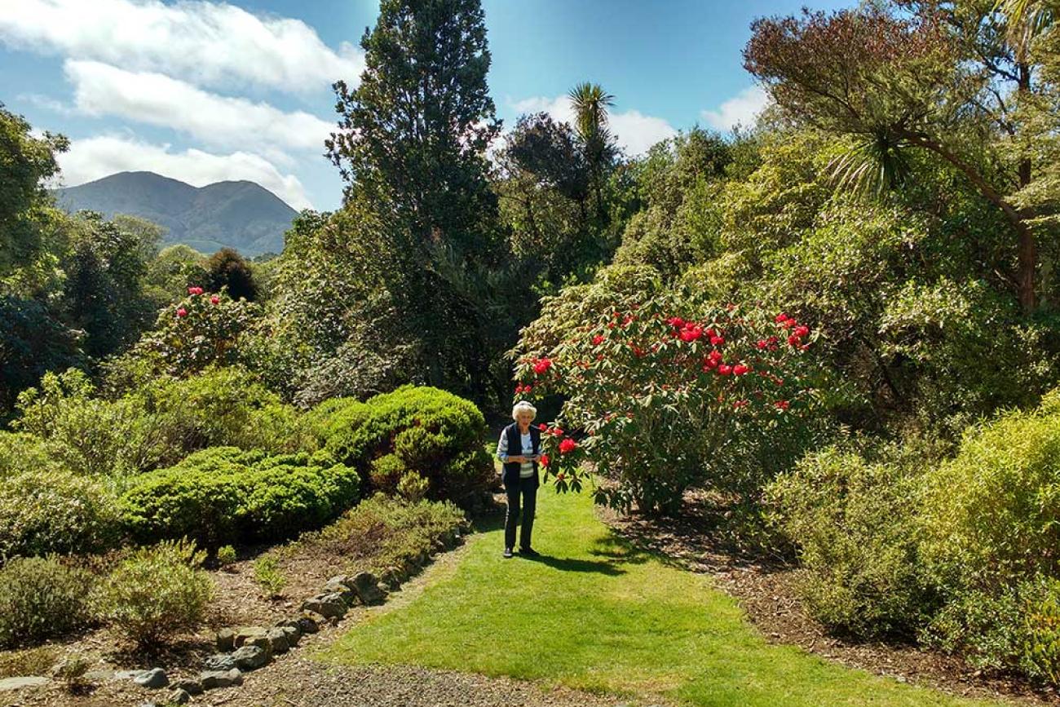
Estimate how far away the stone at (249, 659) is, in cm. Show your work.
Opposite edges: (231, 656), (270, 656)
Real size ≈ 28.4 cm
Apparent size = 270 - 231 = 39 px
Focal length ≈ 610 px
Distance = focal length × real size / apparent size = 610 × 28.4 / 39 = 444.2 cm
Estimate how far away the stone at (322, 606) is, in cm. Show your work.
Opposite edges: (303, 609), (346, 604)
Real size ≈ 37.7 cm
Apparent size = √((346 - 303)² + (609 - 604)²) = 43 px
Distance = focal length × real size / apparent size = 610 × 37.7 / 43 = 534.8 cm
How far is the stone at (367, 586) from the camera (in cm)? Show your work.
Opposite edges: (359, 572), (376, 604)
Real size ≈ 34.9 cm
Apparent size = √((376 - 359)² + (604 - 572)²) = 36 px
Distance = focal length × real size / apparent size = 610 × 34.9 / 36 = 591.4 cm
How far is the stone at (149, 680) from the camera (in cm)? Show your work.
Opposite edges: (134, 683), (167, 674)
Real size ≈ 22.8 cm
Apparent size = √((167 - 134)² + (683 - 674)²) = 34 px
Distance = focal length × real size / apparent size = 610 × 22.8 / 34 = 409.1 cm
